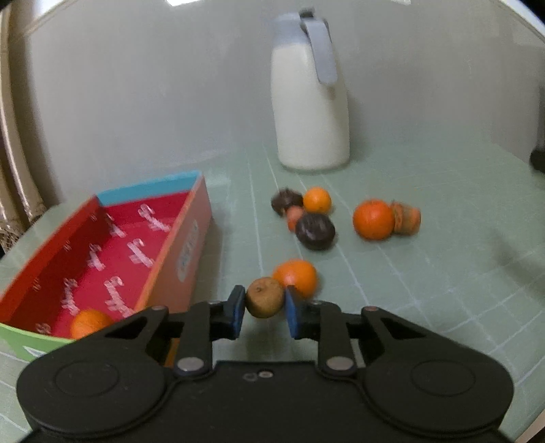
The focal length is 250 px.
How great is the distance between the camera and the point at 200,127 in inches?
19.03

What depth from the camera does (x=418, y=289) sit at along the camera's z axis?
0.546 ft

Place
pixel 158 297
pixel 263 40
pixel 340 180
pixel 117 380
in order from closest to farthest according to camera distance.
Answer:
pixel 117 380 → pixel 158 297 → pixel 340 180 → pixel 263 40

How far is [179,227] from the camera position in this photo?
18.3cm

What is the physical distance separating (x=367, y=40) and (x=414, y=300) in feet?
1.729

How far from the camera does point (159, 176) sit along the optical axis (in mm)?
528

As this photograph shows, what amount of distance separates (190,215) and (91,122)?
0.470 meters

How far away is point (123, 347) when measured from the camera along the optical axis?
0.060 m

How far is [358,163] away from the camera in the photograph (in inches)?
16.31

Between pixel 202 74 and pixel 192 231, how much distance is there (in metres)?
0.381

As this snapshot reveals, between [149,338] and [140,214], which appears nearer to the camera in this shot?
[149,338]

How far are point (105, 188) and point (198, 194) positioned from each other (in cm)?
43.8

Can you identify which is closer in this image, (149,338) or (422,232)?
(149,338)

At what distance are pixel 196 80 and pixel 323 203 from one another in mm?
379

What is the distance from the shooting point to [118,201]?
0.968ft

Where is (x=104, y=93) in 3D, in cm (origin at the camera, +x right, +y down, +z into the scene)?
(-36.0, -30.1, 41.5)

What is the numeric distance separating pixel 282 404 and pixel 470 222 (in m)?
0.299

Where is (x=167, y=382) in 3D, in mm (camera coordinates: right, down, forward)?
(-25, 38, 51)

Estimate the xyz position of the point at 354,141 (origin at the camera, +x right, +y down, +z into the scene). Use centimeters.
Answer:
(19.4, -19.4, 51.6)

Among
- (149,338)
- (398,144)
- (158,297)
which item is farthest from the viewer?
(398,144)

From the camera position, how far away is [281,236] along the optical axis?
0.837 feet

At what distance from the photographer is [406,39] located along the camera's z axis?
38.9 cm

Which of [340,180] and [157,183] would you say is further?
[340,180]
